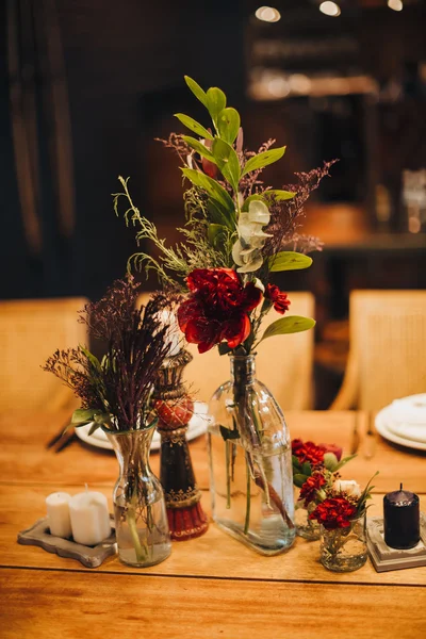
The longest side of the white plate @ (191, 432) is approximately 0.2 m.
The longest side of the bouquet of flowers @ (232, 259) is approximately 0.5 m.
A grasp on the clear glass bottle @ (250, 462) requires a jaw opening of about 0.1 m.
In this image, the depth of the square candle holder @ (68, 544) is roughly 1.5 m.
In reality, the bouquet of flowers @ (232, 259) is 0.2 m wide.
